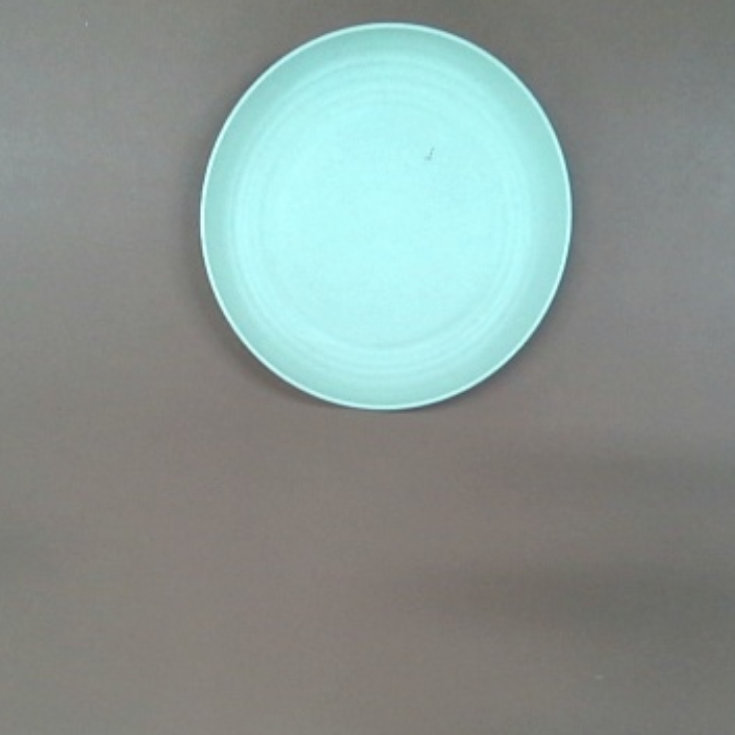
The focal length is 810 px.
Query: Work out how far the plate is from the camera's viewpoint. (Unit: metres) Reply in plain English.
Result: The plate appears at a camera distance of 0.507 metres.
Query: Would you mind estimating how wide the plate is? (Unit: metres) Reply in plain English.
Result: In reality, the plate is 0.225 metres wide.
